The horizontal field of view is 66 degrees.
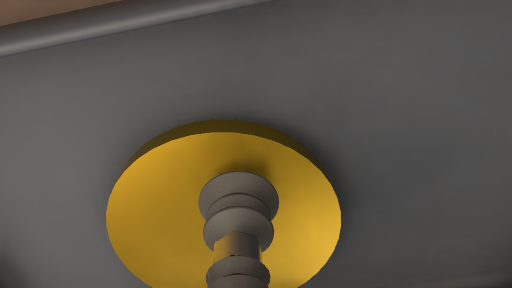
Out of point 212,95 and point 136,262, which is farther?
point 136,262

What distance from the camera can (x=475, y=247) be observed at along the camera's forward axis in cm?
15.8

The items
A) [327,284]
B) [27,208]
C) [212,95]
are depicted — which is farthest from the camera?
[327,284]

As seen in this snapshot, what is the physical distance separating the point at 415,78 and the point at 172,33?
0.072 meters

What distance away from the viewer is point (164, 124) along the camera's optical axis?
0.409 ft

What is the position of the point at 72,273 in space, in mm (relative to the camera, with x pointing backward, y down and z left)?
(-159, 52, 73)

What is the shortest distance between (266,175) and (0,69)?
0.273 feet

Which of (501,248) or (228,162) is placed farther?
(501,248)

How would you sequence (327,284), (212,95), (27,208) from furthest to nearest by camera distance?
(327,284) → (27,208) → (212,95)

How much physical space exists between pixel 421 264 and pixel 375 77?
0.088m

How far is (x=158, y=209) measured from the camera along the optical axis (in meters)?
0.131

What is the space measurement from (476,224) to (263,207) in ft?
0.298

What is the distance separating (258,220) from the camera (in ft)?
0.355

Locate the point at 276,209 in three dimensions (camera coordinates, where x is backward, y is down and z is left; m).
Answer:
(-0.124, 0.020, -0.006)

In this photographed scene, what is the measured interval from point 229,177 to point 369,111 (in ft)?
0.158

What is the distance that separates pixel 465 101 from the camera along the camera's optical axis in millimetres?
124

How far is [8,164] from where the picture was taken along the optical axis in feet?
0.429

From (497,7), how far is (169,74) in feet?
0.305

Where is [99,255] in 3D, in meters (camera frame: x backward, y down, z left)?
(-0.154, 0.043, 0.061)

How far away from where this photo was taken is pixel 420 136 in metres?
0.130

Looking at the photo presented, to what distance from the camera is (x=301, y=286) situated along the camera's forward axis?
16.7 cm

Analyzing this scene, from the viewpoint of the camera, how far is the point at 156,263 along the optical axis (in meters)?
0.144

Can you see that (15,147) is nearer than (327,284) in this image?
Yes
